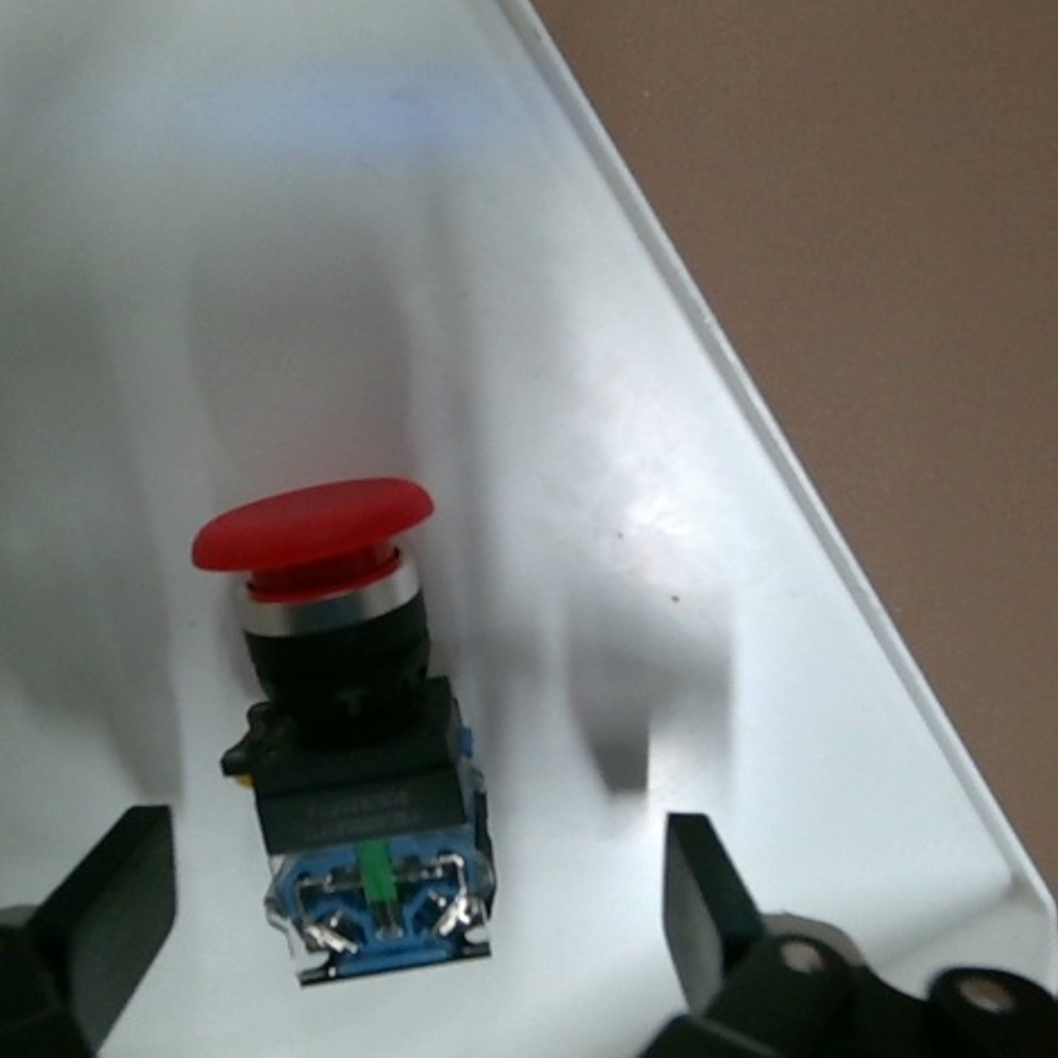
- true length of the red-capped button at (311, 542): 3.6 centimeters
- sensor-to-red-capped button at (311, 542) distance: 13.3 centimeters
